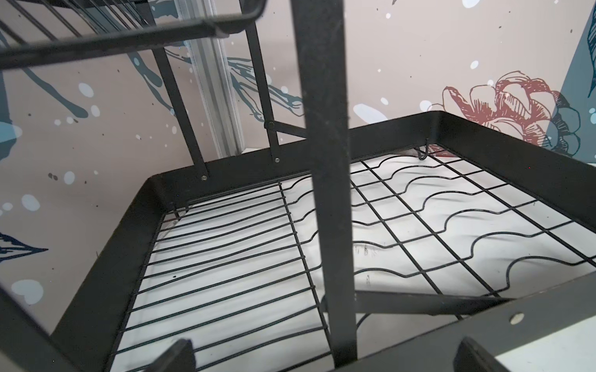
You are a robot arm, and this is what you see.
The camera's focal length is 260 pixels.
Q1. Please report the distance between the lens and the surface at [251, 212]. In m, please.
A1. The surface at [251, 212] sits 0.343 metres from the camera.

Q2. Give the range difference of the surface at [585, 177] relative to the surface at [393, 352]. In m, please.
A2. How much farther the surface at [585, 177] is than the surface at [393, 352] from the camera: 0.088 metres.

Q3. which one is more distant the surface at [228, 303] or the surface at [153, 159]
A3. Checking the surface at [228, 303] against the surface at [153, 159], the farther from the camera turns out to be the surface at [153, 159].

